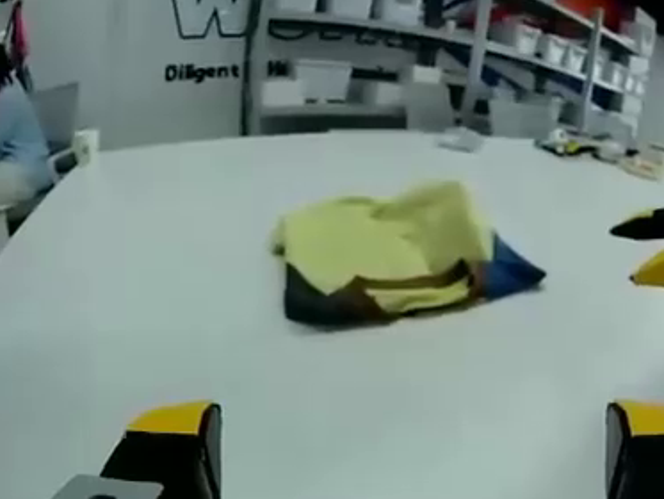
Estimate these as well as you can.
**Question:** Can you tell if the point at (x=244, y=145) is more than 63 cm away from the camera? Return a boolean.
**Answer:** True

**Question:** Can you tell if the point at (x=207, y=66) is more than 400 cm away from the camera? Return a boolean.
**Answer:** False

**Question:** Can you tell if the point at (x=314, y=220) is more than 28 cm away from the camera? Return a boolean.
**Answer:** True

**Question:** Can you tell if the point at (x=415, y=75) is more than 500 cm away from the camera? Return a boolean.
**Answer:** False

